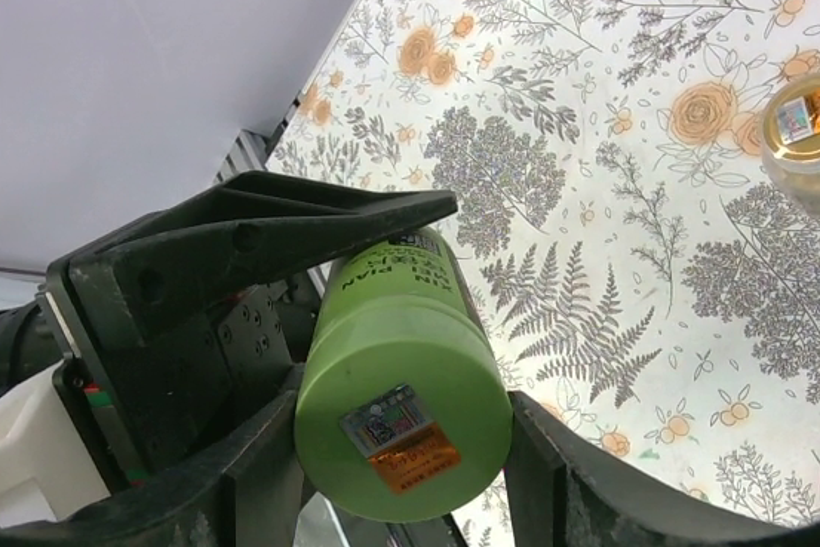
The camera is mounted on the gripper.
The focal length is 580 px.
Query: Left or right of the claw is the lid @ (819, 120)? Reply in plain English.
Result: Right.
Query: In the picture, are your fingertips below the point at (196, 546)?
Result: No.
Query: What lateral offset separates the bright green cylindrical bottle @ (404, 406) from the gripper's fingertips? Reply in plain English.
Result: It comes to 0.001m to the right.
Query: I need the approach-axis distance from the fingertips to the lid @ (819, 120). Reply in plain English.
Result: 0.142m ahead.
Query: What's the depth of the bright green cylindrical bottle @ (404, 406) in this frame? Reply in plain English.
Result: Approximately 0.124m.
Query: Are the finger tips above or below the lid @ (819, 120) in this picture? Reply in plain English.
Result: The finger tips appear below the lid @ (819, 120) in the picture.
